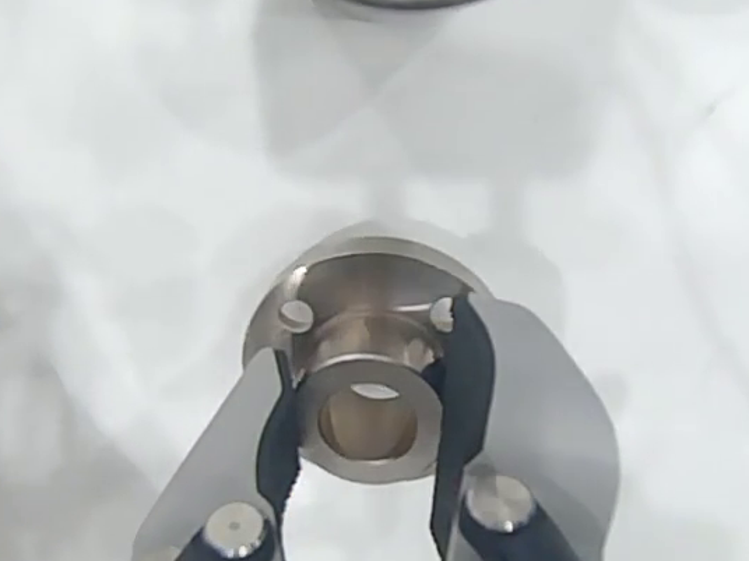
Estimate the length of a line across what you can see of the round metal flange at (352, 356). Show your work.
Actual size ≈ 4.7 cm
Endpoints: (320, 467), (388, 237)
Apparent size = √((388 - 320)² + (467 - 237)²) = 240 px
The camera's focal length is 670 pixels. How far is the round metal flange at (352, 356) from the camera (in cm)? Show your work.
Distance from the camera = focal length · actual size / apparent size = 670 · 4.7 / 240 = 13.1 cm
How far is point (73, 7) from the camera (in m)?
0.133
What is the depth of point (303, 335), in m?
0.130
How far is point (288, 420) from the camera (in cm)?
11.4
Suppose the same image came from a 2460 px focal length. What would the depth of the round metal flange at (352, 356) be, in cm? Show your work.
Distance from the camera = focal length · actual size / apparent size = 2460 · 4.7 / 240 = 48.2 cm
